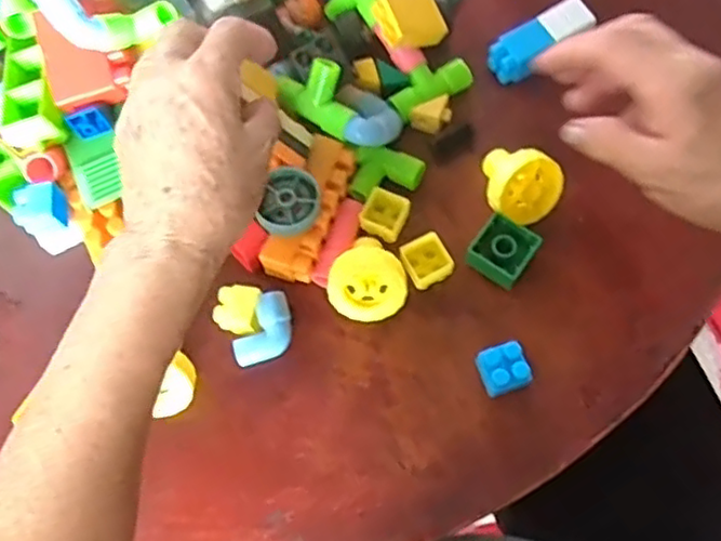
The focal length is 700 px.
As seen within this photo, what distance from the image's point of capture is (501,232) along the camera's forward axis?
1.360ft

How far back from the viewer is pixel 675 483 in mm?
444

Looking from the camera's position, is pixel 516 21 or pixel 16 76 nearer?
pixel 16 76

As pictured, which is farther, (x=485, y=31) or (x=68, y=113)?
(x=485, y=31)

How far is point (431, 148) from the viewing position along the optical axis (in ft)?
1.481

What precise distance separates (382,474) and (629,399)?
14.6 cm

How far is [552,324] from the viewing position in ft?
1.341

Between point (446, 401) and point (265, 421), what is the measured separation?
0.104m

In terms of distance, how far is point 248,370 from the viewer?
404 millimetres

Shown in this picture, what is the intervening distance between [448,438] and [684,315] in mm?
157

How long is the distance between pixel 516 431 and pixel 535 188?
0.470 ft

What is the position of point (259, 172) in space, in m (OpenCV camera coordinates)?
(-0.047, -0.046, 0.325)

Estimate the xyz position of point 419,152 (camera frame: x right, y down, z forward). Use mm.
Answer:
(39, -77, 452)

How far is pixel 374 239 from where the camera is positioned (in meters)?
0.422

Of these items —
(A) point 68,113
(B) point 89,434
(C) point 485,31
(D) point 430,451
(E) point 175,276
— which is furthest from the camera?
(C) point 485,31

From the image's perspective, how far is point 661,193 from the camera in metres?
0.331

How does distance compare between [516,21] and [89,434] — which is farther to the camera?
[516,21]

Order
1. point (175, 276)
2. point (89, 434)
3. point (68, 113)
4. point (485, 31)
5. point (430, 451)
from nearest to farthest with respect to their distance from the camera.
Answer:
point (89, 434) < point (175, 276) < point (430, 451) < point (68, 113) < point (485, 31)

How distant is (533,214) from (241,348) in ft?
0.634

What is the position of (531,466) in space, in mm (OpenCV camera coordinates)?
(93, 107, 379)

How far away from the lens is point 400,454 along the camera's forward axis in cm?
38.3

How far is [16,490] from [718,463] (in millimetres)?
406

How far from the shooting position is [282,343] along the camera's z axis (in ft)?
1.319
